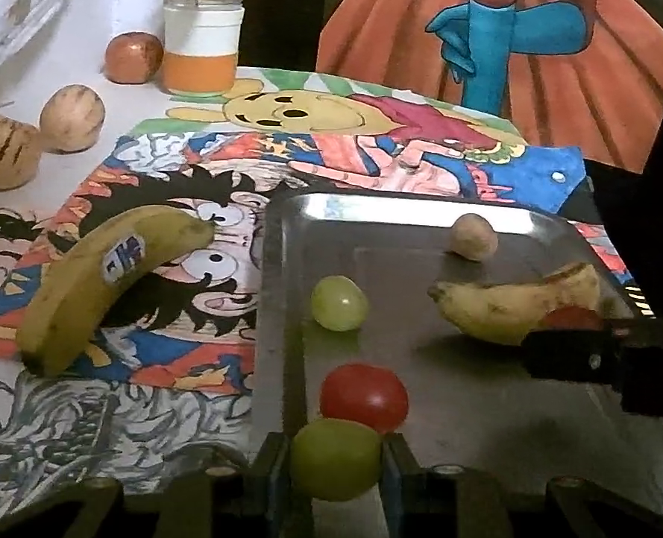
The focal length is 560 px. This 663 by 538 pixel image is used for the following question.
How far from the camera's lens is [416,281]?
0.298 metres

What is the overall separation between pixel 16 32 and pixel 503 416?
1.412 ft

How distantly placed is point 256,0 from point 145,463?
715 millimetres

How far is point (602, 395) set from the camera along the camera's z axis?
0.767 feet

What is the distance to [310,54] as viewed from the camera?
823mm

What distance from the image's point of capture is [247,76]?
0.607m

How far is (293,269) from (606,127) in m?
0.770

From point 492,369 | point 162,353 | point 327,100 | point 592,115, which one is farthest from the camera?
point 592,115

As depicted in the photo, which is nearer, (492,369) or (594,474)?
(594,474)

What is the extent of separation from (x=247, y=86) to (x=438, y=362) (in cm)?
44.2

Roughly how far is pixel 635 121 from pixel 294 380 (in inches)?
33.96

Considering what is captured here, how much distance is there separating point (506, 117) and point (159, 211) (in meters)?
0.720

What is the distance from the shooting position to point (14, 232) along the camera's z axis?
11.34 inches

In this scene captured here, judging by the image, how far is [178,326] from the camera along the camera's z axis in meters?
0.241

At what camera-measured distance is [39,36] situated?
440 millimetres

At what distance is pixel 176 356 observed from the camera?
22.3 centimetres

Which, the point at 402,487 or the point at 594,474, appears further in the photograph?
the point at 594,474

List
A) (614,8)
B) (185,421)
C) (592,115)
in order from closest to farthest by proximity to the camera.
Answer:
(185,421)
(614,8)
(592,115)

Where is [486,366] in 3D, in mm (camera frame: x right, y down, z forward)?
(71, 44, 245)

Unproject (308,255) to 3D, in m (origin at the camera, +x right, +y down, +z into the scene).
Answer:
(-0.013, -0.008, 0.306)

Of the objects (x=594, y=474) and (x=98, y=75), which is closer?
(x=594, y=474)

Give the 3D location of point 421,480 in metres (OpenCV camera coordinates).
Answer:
(0.018, 0.041, 0.102)

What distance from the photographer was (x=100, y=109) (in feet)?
1.276
